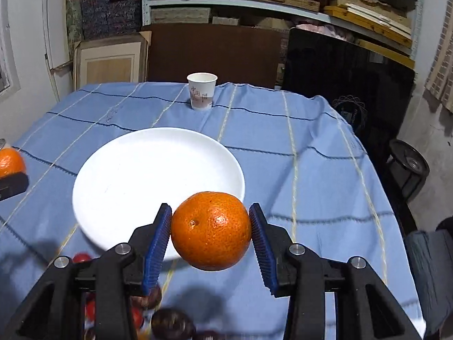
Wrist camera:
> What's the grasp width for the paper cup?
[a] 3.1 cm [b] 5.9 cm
[b] 5.9 cm
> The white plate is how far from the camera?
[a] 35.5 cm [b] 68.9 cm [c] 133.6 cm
[a] 35.5 cm
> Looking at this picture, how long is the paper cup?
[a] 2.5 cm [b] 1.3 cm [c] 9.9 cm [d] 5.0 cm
[c] 9.9 cm
